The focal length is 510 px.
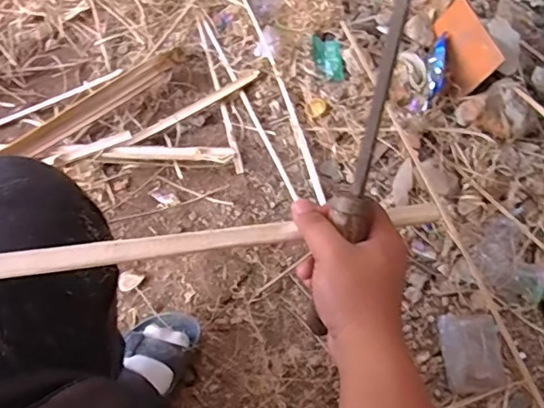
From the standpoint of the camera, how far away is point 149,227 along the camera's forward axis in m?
0.902

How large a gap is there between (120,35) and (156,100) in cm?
18.6

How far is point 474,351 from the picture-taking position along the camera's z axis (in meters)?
0.766

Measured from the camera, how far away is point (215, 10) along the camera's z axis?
3.765 ft

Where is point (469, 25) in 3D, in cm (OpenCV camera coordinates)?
(40.7, -36.9, 104.2)

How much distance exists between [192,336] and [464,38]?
0.797m

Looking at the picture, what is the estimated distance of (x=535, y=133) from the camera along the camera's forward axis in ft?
3.364

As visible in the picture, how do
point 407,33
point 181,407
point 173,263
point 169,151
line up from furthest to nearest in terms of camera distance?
point 407,33, point 169,151, point 173,263, point 181,407

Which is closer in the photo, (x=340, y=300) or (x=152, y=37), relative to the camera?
(x=340, y=300)

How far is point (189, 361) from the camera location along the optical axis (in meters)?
0.784

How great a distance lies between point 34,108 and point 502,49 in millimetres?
941

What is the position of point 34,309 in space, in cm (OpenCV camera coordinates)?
(-18.5, 8.2, 41.1)

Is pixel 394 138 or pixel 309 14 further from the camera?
pixel 309 14

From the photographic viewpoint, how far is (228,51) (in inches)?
43.56

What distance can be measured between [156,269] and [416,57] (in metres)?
0.666

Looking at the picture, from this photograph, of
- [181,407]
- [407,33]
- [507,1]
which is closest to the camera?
[181,407]

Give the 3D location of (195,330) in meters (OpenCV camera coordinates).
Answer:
(-0.116, 0.192, 0.786)

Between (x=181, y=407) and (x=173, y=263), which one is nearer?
(x=181, y=407)

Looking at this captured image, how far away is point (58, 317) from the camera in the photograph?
42.4 centimetres

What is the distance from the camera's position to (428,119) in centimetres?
98.9

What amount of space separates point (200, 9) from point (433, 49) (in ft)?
1.699

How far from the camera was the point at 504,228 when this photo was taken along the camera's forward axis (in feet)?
2.949

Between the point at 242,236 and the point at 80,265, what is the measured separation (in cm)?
12.3
